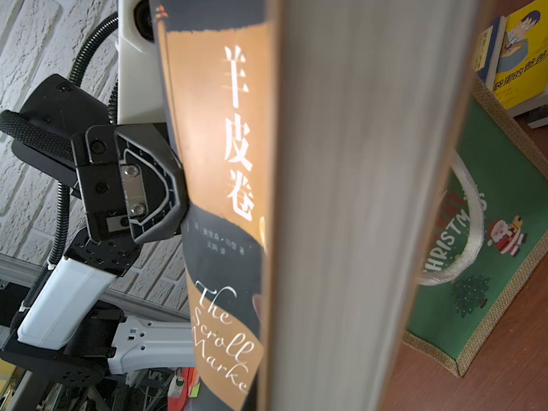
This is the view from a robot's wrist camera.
The white handle at (472, 250) — how far ahead of the fingertips along the approach axis? In cm, please.

19.7 cm.

I'm aiming for the white handle at (472, 250): left or right from here?

Right.

